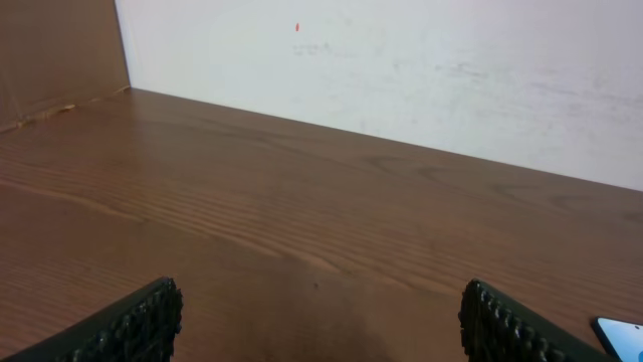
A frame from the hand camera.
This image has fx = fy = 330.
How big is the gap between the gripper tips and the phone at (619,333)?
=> ~34.5 centimetres.
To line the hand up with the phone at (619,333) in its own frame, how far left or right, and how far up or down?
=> 26.5 centimetres right, then 17.8 centimetres down.
